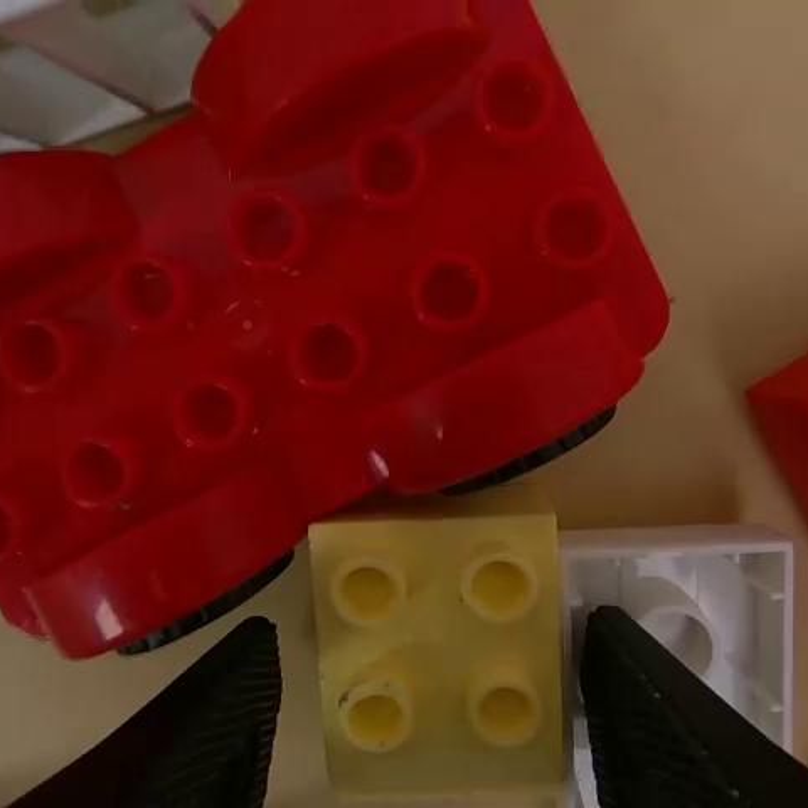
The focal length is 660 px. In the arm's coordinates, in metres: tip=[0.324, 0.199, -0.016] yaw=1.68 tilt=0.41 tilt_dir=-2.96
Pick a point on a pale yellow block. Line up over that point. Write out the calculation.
Pale yellow block: pixel (441, 647)
Where the gripper would land: (433, 648)
Offset right in the image ≈ 0.001 m
Offset up in the image ≈ 0.006 m
Image right, in the arm's axes = (cos(yaw), sin(yaw)) = (cos(1.68), sin(1.68)) = (-0.109, 0.994)
Image up, in the arm's axes = (-sin(yaw), cos(yaw)) = (-0.994, -0.109)
Move = offset right * image right + offset up * image up = 0.001 * (-0.109, 0.994) + 0.006 * (-0.994, -0.109) = (-0.006, 0.000) m
New position = tip + move = (0.324, 0.199) + (-0.006, 0.000) = (0.318, 0.199) m
Length of the move = sqrt((-0.006)^2 + 0.000^2) = 0.006 m
Lined up already (within 0.02 m)? 0.006 < 0.02, so yes
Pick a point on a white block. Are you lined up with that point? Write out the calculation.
White block: pixel (768, 647)
Where the gripper would land: (433, 648)
Offset right in the image ≈ 0.048 m
Offset up in the image ≈ 0.000 m
Image right, in the arm's axes = (cos(yaw), sin(yaw)) = (cos(1.68), sin(1.68)) = (-0.109, 0.994)
Image up, in the arm's axes = (-sin(yaw), cos(yaw)) = (-0.994, -0.109)
Move = offset right * image right + offset up * image up = 0.048 * (-0.109, 0.994) + 0.000 * (-0.994, -0.109) = (-0.005, 0.048) m
New position = tip + move = (0.324, 0.199) + (-0.005, 0.048) = (0.319, 0.247) m
Length of the move = sqrt((-0.005)^2 + 0.048^2) = 0.048 m
Lined up (within 0.02 m)? 0.048 >= 0.02, so no
